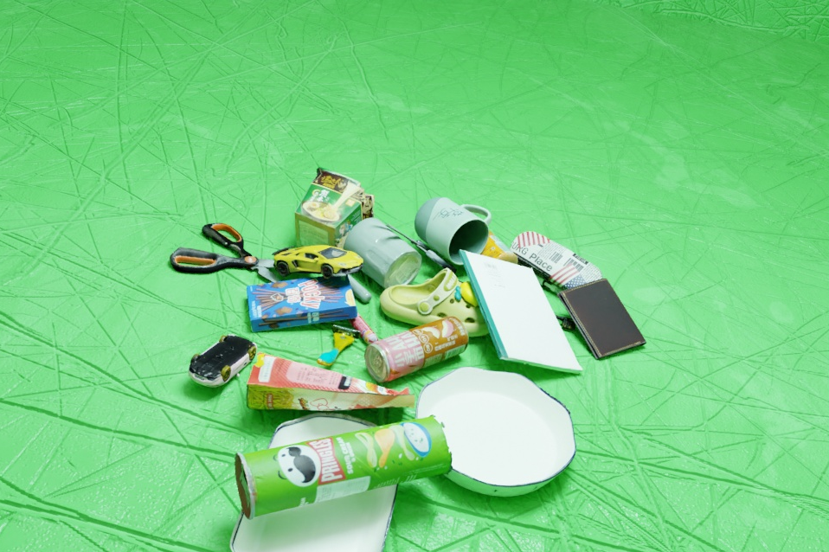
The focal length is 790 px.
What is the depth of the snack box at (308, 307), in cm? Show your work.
Endpoints: (248, 308), (353, 295)
True span: about 15.8 cm
Apparent span = sqrt((353 - 248)^2 + (308 - 295)^2) = 106 px
Depth = focal length * true span / apparent span = 790 * 15.8 / 106 = 117.8 cm
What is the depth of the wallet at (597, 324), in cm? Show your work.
Endpoints: (580, 286), (622, 351)
True span: about 11.9 cm
Apparent span = sqrt((622 - 580)^2 + (351 - 286)^2) = 77 px
Depth = focal length * true span / apparent span = 790 * 11.9 / 77 = 122.1 cm
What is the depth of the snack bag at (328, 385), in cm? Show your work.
Endpoints: (246, 389), (414, 395)
True span: about 21.4 cm
Apparent span = sqrt((414 - 246)^2 + (395 - 389)^2) = 168 px
Depth = focal length * true span / apparent span = 790 * 21.4 / 168 = 100.6 cm
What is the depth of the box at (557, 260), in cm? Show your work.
Endpoints: (518, 234), (595, 281)
True span: about 14.7 cm
Apparent span = sqrt((595 - 518)^2 + (281 - 234)^2) = 90 px
Depth = focal length * true span / apparent span = 790 * 14.7 / 90 = 129.0 cm
